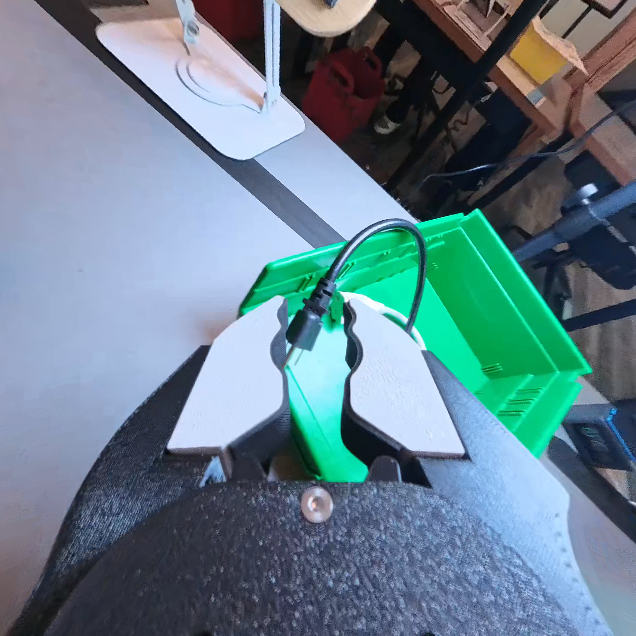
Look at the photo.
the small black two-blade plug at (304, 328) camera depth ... 14 cm
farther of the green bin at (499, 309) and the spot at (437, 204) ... the spot at (437, 204)
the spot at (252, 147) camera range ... 34 cm
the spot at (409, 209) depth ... 159 cm
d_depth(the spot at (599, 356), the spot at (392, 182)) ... 63 cm
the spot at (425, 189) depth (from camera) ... 179 cm
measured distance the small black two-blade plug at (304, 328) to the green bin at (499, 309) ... 29 cm
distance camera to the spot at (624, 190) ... 29 cm
